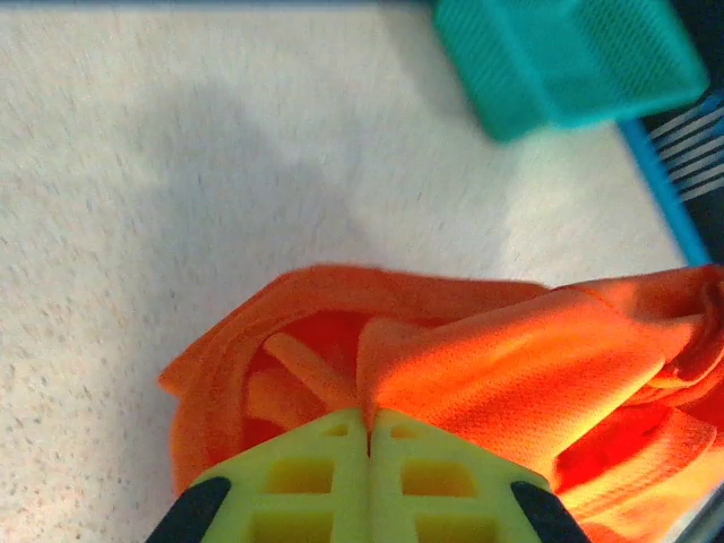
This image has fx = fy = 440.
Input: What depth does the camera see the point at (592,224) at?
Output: about 57.9 cm
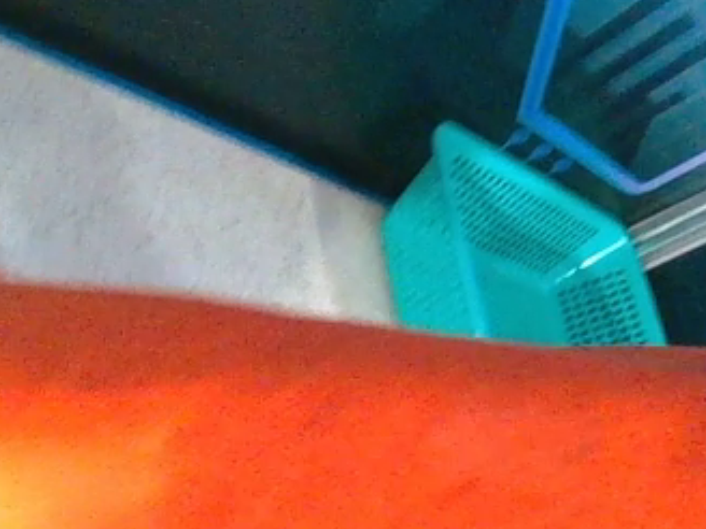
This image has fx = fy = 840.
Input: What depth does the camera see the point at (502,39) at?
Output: about 65.4 cm
